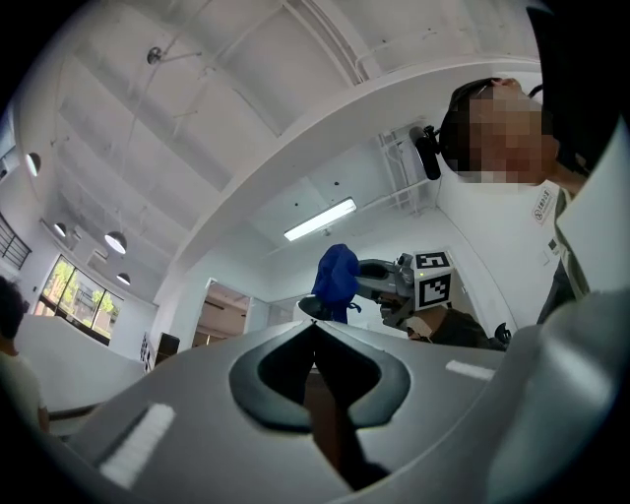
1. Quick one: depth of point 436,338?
approximately 0.20 m
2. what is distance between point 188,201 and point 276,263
approximately 2.38 m
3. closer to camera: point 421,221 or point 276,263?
point 421,221
